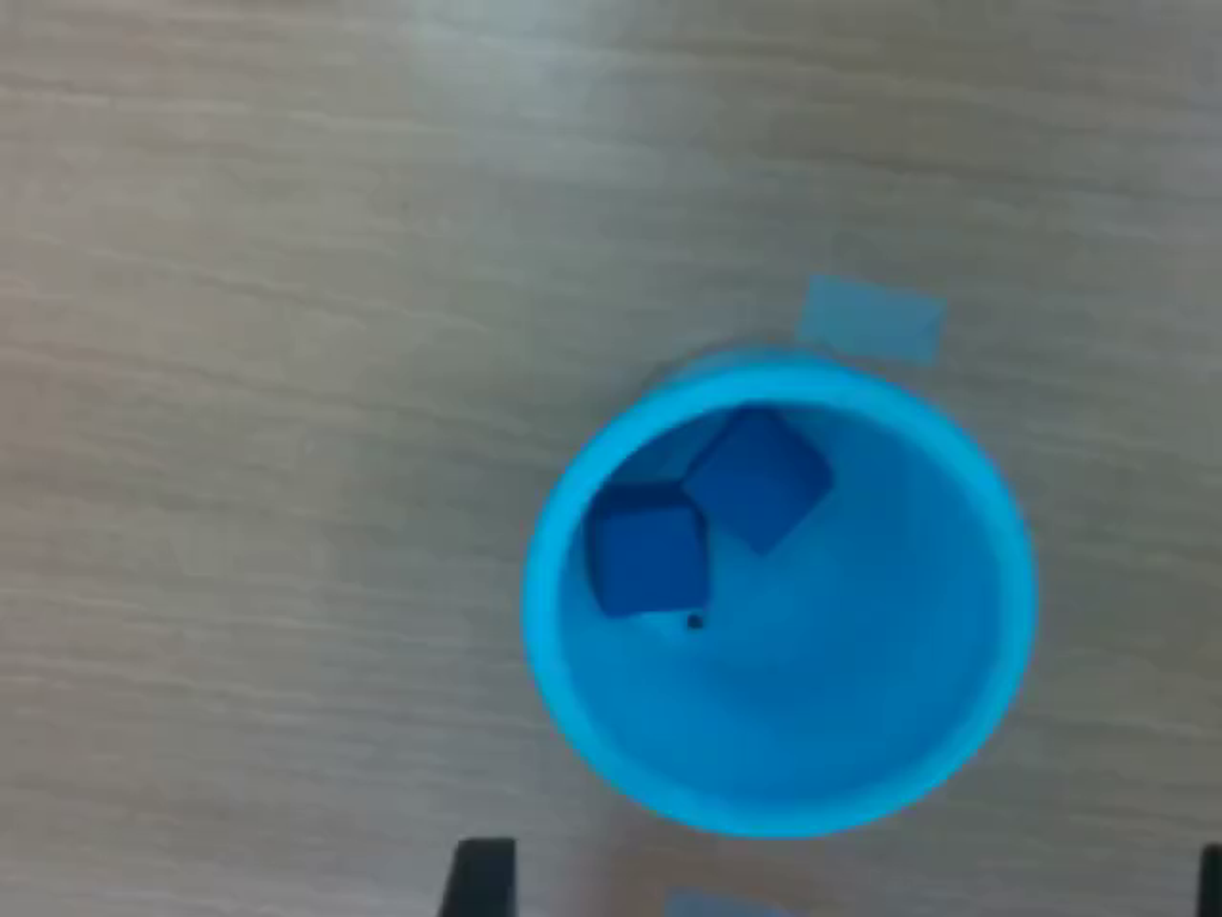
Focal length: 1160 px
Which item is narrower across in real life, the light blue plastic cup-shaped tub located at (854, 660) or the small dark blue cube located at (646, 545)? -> the small dark blue cube
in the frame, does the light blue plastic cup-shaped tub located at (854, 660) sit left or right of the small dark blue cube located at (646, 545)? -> right
